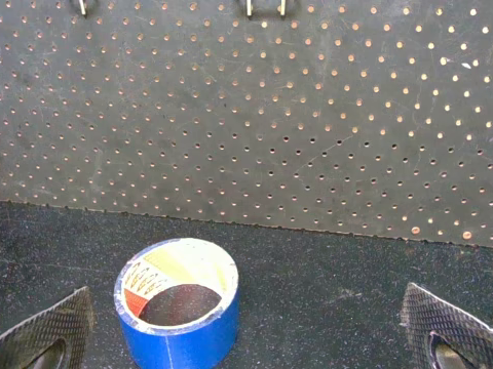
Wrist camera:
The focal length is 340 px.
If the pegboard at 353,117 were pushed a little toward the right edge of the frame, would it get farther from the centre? yes
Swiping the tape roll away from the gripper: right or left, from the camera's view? left
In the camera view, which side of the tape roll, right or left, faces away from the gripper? left
